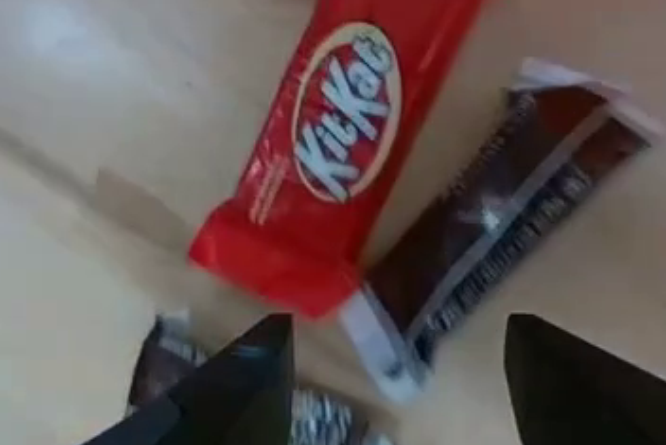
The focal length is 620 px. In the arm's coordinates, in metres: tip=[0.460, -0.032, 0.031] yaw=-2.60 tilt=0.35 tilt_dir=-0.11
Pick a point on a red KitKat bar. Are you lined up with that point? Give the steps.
Red KitKat bar: at (345, 122)
Going straight down, the gripper lands at: (430, 325)
Gap right in the picture ≈ -0.019 m
Gap up in the picture ≈ 0.040 m
Picture right, in the arm's axes = (cos(yaw), sin(yaw)) = (cos(-2.60), sin(-2.60)) = (-0.857, -0.516)
Picture up, in the arm's axes = (-sin(yaw), cos(yaw)) = (0.516, -0.857)
Move = gap right × picture right + gap up × picture up = -0.019 × (-0.857, -0.516) + 0.040 × (0.516, -0.857) = (0.037, -0.024) m
Goal = tip + move = (0.460, -0.032) + (0.037, -0.024) = (0.497, -0.056) m
Distance to move = √(0.037² + (-0.024)²) = 0.044 m
Lined up (within 0.02 m)? 0.044 ≥ 0.02, so no
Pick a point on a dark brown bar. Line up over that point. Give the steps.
Dark brown bar: at (500, 207)
Going straight down, the gripper lands at: (430, 325)
Gap right in the picture ≈ 0.013 m
Gap up in the picture ≈ 0.024 m
Picture right, in the arm's axes = (cos(yaw), sin(yaw)) = (cos(-2.60), sin(-2.60)) = (-0.857, -0.516)
Picture up, in the arm's axes = (-sin(yaw), cos(yaw)) = (0.516, -0.857)
Move = gap right × picture right + gap up × picture up = 0.013 × (-0.857, -0.516) + 0.024 × (0.516, -0.857) = (0.001, -0.027) m
Goal = tip + move = (0.460, -0.032) + (0.001, -0.027) = (0.461, -0.059) m
Distance to move = √(0.001² + (-0.027)²) = 0.027 m
Lined up before the move (within 0.02 m)? 0.027 ≥ 0.02, so no
